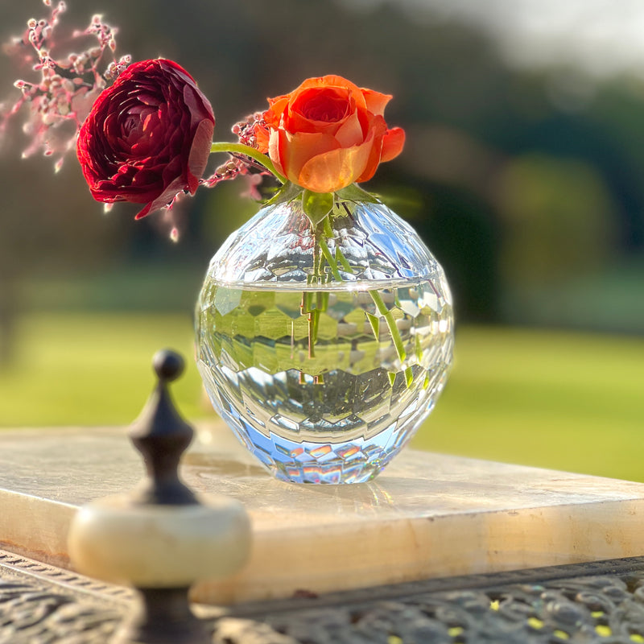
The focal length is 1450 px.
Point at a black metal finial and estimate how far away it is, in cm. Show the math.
Position in the image: (162, 438)
Endpoints: (162, 504), (163, 349)
Size in pixels = √((163 - 162)² + (504 - 349)²) = 155 px
Physical size ≈ 4.9 cm
Depth = focal length · physical size / size in pixels = 1450 · 4.9 / 155 = 45.8 cm
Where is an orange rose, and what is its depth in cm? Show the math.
Position in the image: (329, 134)
Endpoints: (258, 135), (403, 132)
Size in pixels = √((403 - 258)² + (135 - 132)²) = 145 px
Physical size ≈ 5.6 cm
Depth = focal length · physical size / size in pixels = 1450 · 5.6 / 145 = 56.0 cm
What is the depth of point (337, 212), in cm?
58.3
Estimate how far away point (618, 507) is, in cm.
56.2
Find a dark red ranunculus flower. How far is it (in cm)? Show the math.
Position in the image: (146, 137)
Endpoints: (112, 201), (181, 68)
Size in pixels = √((181 - 112)² + (201 - 68)²) = 150 px
Physical size ≈ 5.7 cm
Depth = focal length · physical size / size in pixels = 1450 · 5.7 / 150 = 55.1 cm
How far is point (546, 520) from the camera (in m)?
0.55
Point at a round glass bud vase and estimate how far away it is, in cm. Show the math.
Position in the image: (324, 339)
Endpoints: (319, 481), (336, 204)
Size in pixels = √((336 - 319)² + (481 - 204)²) = 278 px
Physical size ≈ 11.1 cm
Depth = focal length · physical size / size in pixels = 1450 · 11.1 / 278 = 57.9 cm
